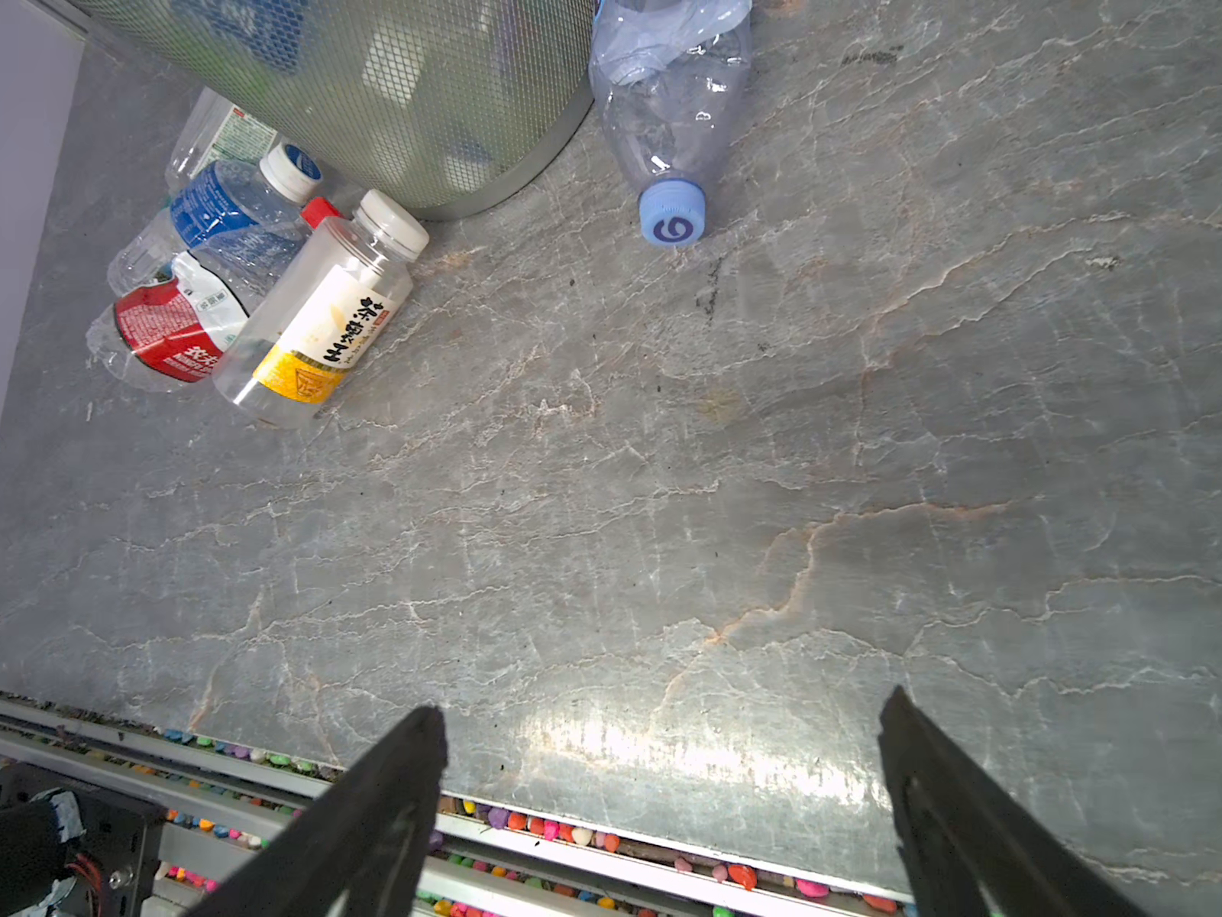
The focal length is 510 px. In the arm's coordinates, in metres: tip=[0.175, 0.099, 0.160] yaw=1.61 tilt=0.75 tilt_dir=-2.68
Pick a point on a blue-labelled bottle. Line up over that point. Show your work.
Blue-labelled bottle: pixel (672, 49)
Going straight down, the gripper lands at: (775, 626)
Error right in the picture ≈ -0.032 m
Error up in the picture ≈ 0.264 m
Picture right, in the arm's axes = (cos(yaw), sin(yaw)) = (cos(1.61), sin(1.61)) = (-0.039, 0.999)
Picture up, in the arm's axes = (-sin(yaw), cos(yaw)) = (-0.999, -0.039)
Move = error right × picture right + error up × picture up = -0.032 × (-0.039, 0.999) + 0.264 × (-0.999, -0.039) = (-0.262, -0.042) m
Target = tip + move = (0.175, 0.099) + (-0.262, -0.042) = (-0.087, 0.057) m
Distance to move = √((-0.262)² + (-0.042)²) = 0.265 m
Lined up to begin with (within 0.02 m)? 0.265 ≥ 0.02, so no
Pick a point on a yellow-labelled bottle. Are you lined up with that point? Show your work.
Yellow-labelled bottle: pixel (341, 291)
Going straight down, the gripper lands at: (775, 626)
Error right in the picture ≈ -0.238 m
Error up in the picture ≈ 0.175 m
Picture right, in the arm's axes = (cos(yaw), sin(yaw)) = (cos(1.61), sin(1.61)) = (-0.039, 0.999)
Picture up, in the arm's axes = (-sin(yaw), cos(yaw)) = (-0.999, -0.039)
Move = error right × picture right + error up × picture up = -0.238 × (-0.039, 0.999) + 0.175 × (-0.999, -0.039) = (-0.166, -0.245) m
Target = tip + move = (0.175, 0.099) + (-0.166, -0.245) = (0.009, -0.146) m
Distance to move = √((-0.166)² + (-0.245)²) = 0.296 m
Lined up (within 0.02 m)? 0.296 ≥ 0.02, so no
